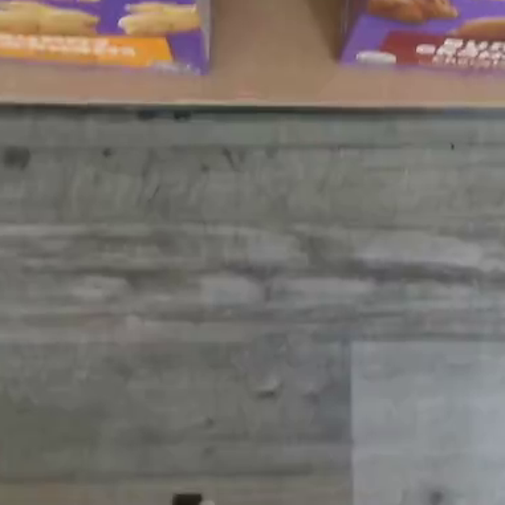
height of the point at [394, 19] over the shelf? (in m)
0.098 m

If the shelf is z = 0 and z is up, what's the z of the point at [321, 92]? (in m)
0.000 m

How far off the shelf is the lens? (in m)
0.442 m

